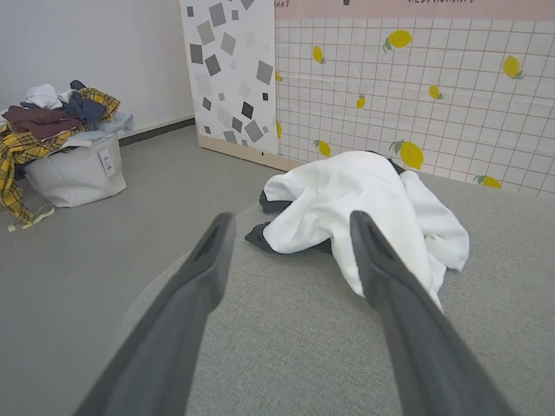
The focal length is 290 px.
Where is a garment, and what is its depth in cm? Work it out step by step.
Position in the image: (41, 122)
Edges: (40, 139), (43, 109)
Size in pixels = √((43 - 40)² + (139 - 109)²) = 30 px
Real size ≈ 10.2 cm
Distance = focal length × real size / size in pixels = 290 × 10.2 / 30 = 98.6 cm
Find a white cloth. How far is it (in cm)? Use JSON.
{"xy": [347, 183], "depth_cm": 29.9}
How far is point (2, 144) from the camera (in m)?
0.956
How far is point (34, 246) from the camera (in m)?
1.002
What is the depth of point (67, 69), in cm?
139.8
